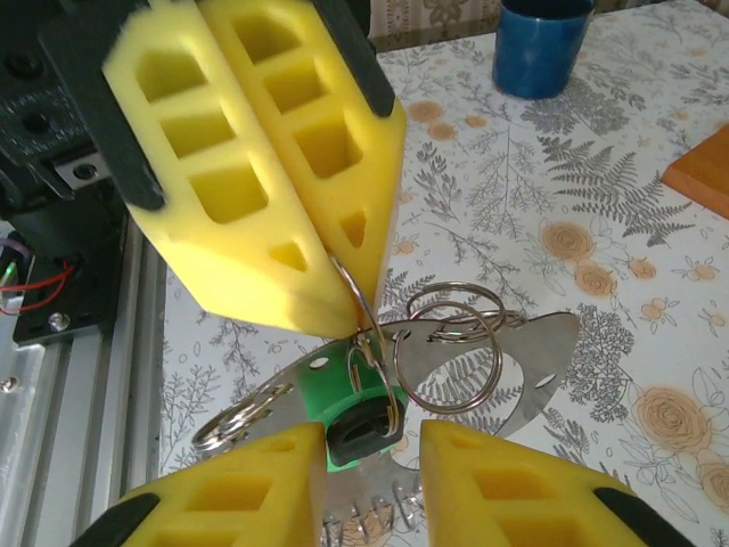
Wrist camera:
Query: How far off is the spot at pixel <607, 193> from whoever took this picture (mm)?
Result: ~386mm
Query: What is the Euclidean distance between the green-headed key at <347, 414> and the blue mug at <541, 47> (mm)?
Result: ~451mm
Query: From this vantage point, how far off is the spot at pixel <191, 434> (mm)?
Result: ~279mm
